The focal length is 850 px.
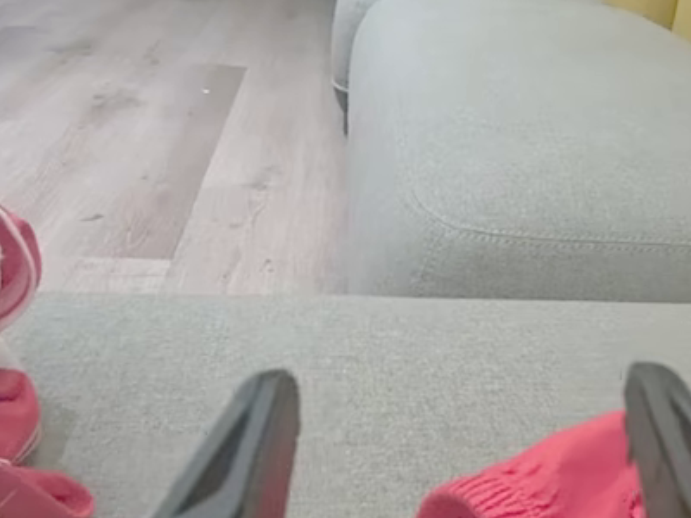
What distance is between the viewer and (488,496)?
0.785ft

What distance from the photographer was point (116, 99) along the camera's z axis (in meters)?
2.09

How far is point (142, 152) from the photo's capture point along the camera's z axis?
1.76m

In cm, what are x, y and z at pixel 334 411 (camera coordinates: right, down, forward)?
(-0.4, 6.4, 35.1)

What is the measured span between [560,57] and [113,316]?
2.626 feet

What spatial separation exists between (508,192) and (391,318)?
28.8 cm

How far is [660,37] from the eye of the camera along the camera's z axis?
4.385 ft

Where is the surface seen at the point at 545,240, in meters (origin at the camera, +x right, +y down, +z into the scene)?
(0.157, -0.014, 0.653)

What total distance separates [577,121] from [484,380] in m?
0.51

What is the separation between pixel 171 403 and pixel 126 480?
2.09 inches

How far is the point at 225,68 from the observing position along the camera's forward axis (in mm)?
2406

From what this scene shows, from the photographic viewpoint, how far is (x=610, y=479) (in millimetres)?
250

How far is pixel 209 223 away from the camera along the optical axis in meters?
1.46

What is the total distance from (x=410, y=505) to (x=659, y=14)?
1.63 m

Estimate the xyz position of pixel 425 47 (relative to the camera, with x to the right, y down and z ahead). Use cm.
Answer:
(10.9, -27.9, 113.5)

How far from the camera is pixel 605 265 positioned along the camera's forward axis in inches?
25.51

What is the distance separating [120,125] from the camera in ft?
6.29

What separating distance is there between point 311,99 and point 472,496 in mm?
2036
